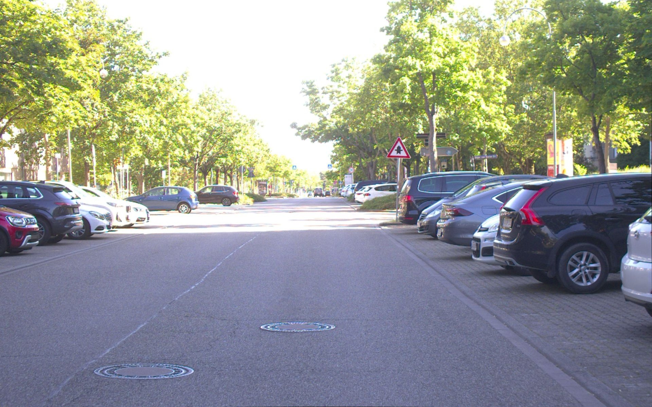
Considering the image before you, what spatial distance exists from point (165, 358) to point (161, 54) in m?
52.0

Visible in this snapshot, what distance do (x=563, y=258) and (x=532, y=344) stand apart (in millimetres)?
3898

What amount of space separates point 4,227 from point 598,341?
16.7 metres

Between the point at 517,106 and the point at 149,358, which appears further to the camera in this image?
the point at 517,106

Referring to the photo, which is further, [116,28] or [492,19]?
[492,19]

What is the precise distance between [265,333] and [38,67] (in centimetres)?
2632

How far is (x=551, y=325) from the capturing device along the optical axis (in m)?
12.4

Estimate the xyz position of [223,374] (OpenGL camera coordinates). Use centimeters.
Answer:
(-80, -139, -926)

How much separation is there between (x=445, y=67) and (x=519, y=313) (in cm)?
2857

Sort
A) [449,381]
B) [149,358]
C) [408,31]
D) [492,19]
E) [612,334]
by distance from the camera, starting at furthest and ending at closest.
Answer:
[492,19] > [408,31] > [612,334] > [149,358] > [449,381]

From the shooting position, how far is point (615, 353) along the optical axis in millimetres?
10219

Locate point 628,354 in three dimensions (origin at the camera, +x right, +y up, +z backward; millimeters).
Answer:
(2649, -1345, -10111)

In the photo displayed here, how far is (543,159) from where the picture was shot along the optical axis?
78.4m

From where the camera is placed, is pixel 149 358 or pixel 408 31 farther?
pixel 408 31

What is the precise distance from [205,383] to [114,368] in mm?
1045

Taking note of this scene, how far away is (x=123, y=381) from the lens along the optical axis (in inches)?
353

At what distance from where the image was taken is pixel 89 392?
8.45 m

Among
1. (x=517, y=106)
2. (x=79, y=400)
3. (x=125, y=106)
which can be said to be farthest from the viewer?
(x=517, y=106)

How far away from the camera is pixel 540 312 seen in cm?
1348

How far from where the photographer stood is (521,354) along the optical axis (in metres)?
10.5

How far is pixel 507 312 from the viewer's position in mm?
13619

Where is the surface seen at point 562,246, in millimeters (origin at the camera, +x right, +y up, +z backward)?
(3029, -589, -14788)

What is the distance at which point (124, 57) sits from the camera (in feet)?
196
